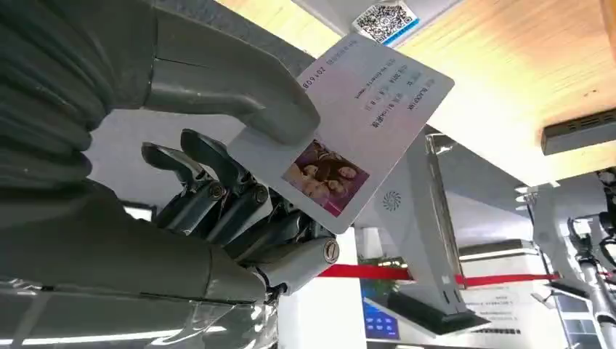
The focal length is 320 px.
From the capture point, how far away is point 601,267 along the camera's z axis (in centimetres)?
161.8
